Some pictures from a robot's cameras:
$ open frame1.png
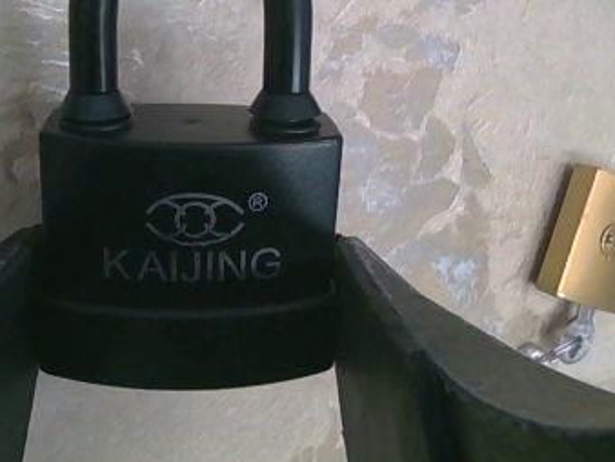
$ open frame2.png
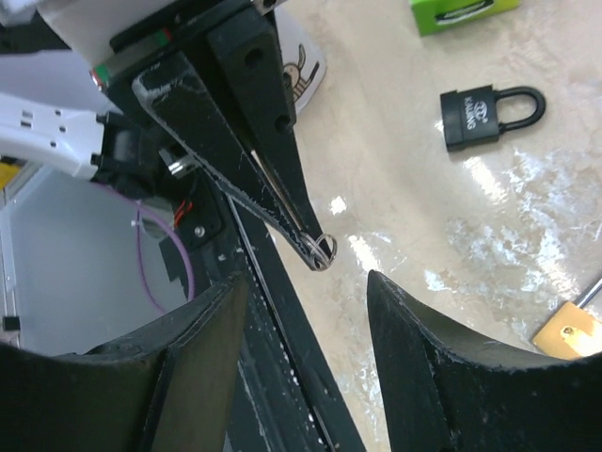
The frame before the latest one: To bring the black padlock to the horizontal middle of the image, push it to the right.
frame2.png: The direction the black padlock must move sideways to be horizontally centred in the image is left.
